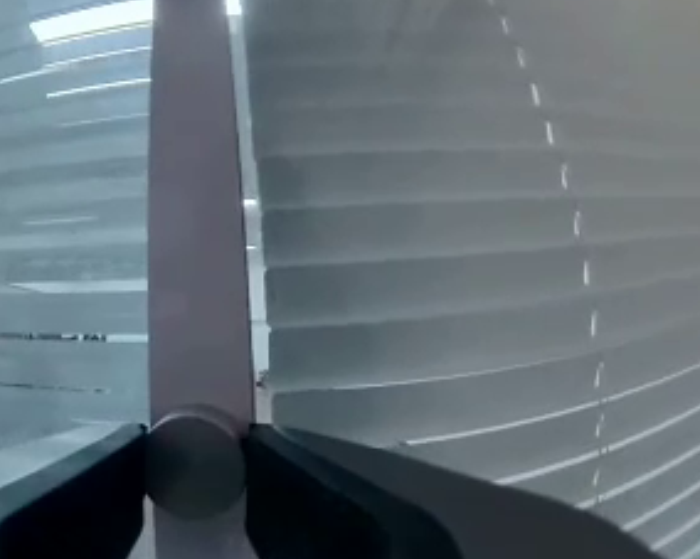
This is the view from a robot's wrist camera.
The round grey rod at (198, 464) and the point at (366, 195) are 12.6 centimetres apart.
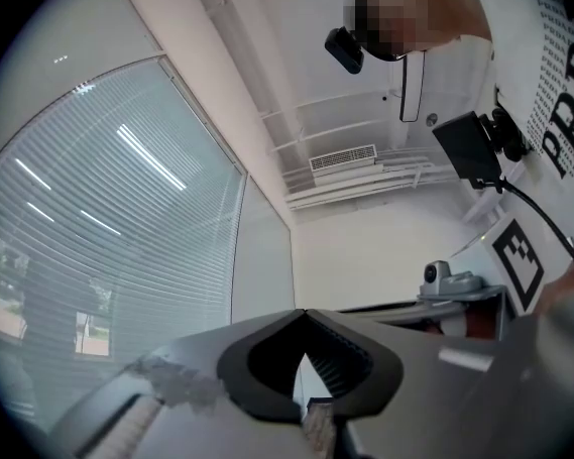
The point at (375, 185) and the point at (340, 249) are 104.6 centimetres apart.
